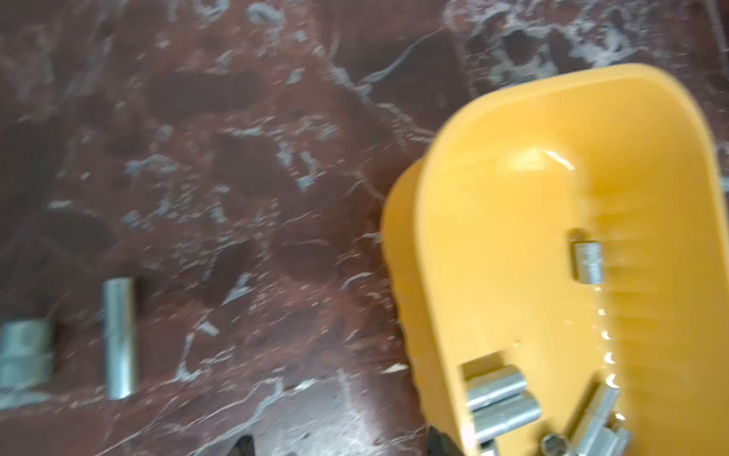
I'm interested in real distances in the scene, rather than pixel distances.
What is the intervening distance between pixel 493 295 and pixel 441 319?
3.82 inches

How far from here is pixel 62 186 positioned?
14.2 cm

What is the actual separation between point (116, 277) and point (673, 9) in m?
0.399

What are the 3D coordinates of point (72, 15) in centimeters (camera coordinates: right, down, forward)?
(-12.7, -8.6, 14.8)

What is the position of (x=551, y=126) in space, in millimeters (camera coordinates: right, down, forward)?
(105, -53, 208)

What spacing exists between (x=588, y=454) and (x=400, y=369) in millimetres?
131

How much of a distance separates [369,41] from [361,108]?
35 mm

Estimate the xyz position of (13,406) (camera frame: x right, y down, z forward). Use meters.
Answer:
(-0.146, 0.070, 0.131)

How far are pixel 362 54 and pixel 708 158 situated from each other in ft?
0.574

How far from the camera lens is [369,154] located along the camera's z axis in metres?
0.191

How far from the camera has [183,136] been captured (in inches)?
6.30

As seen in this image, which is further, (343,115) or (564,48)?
(564,48)

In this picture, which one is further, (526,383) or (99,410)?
(526,383)

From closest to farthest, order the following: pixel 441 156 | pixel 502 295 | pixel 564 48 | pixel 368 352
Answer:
1. pixel 441 156
2. pixel 368 352
3. pixel 502 295
4. pixel 564 48

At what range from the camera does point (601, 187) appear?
22.4 cm

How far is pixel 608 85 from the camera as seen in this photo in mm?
163

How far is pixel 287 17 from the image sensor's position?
0.181 meters

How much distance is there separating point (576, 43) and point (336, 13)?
163 millimetres

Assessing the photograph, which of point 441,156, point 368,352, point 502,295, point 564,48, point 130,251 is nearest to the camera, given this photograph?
point 441,156

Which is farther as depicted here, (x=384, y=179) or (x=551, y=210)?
(x=551, y=210)

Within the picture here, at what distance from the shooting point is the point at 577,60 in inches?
9.67

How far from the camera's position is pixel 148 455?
14.6 cm

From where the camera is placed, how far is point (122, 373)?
5.38 inches
